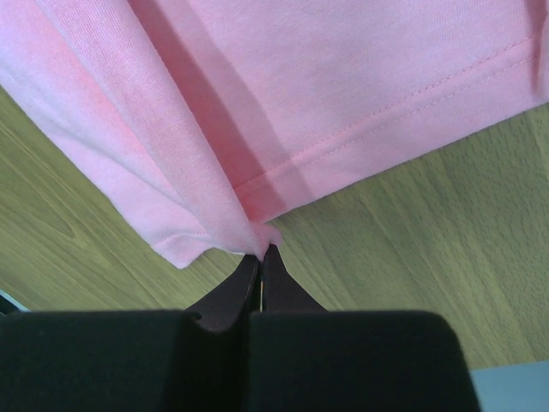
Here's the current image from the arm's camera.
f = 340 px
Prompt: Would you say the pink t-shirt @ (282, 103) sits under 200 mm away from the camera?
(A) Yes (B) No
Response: A

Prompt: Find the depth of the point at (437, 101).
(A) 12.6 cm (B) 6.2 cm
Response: A

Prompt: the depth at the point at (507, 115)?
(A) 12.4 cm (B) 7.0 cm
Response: A

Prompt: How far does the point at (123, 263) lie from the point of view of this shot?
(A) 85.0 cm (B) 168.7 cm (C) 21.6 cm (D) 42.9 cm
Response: C

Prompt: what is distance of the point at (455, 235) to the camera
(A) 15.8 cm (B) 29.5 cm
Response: A

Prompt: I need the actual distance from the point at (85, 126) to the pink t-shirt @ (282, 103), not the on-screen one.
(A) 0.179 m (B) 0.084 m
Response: B

